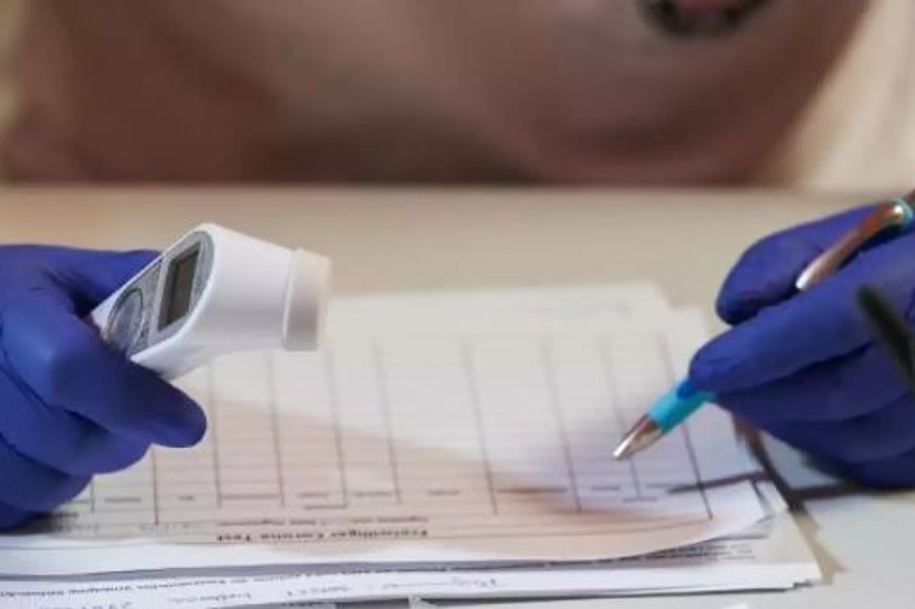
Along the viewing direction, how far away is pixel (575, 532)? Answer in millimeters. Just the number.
899
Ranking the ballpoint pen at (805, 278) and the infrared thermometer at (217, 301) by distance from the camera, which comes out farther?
ballpoint pen
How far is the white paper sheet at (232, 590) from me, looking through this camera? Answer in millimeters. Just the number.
859
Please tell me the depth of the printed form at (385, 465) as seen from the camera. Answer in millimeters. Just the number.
934
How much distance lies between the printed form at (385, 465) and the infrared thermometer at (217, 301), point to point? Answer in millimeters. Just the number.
165
